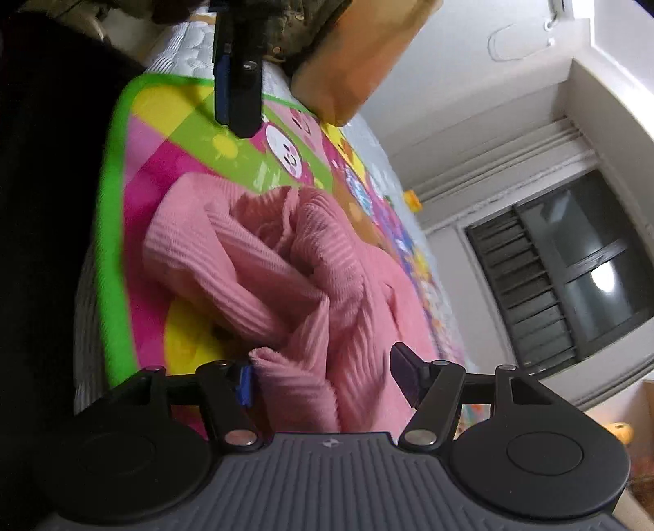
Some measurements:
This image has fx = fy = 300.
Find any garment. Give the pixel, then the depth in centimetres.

(285,266), 13 cm

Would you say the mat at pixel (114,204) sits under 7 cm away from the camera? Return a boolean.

false

